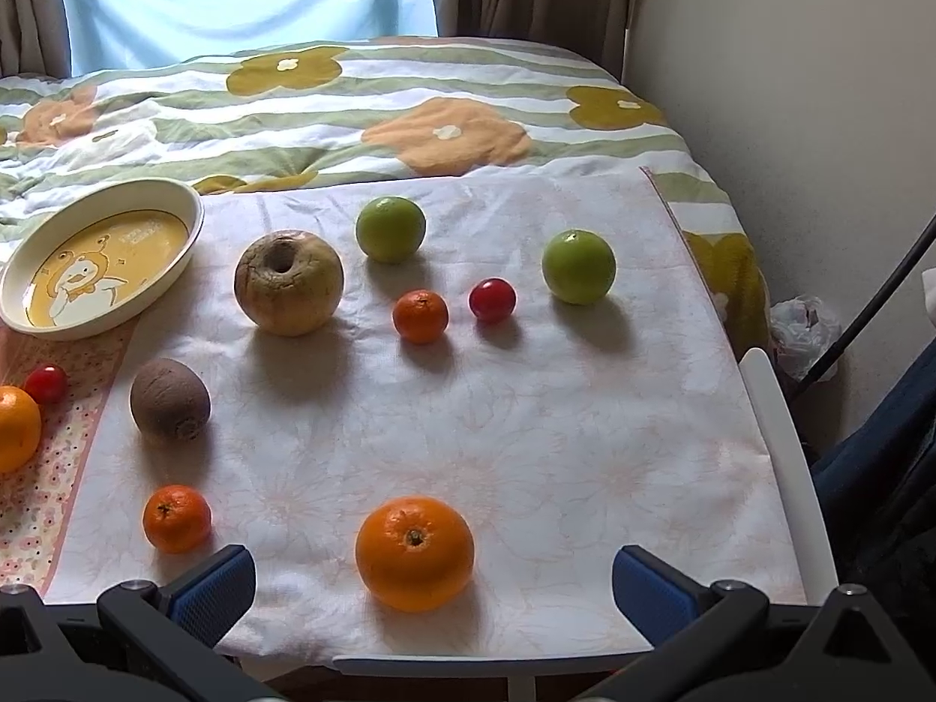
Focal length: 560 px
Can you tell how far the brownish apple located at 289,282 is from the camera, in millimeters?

335

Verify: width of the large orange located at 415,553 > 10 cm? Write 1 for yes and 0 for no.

0

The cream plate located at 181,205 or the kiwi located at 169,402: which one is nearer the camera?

kiwi

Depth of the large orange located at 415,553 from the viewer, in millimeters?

252

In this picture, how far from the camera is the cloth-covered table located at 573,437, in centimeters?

33.8

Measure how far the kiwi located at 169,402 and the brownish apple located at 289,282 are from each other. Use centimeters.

10.5

